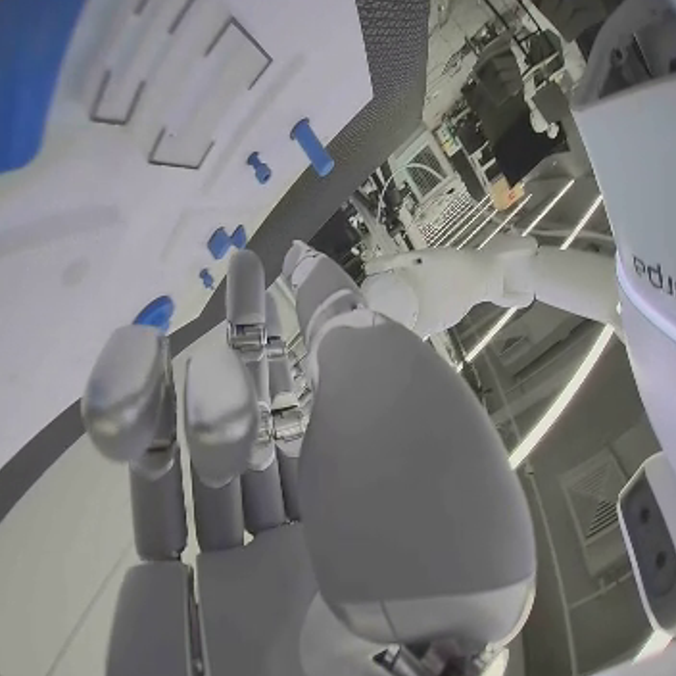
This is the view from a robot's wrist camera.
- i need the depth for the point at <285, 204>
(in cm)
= 37.6
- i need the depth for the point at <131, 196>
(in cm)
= 11.9
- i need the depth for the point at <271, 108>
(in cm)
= 16.0
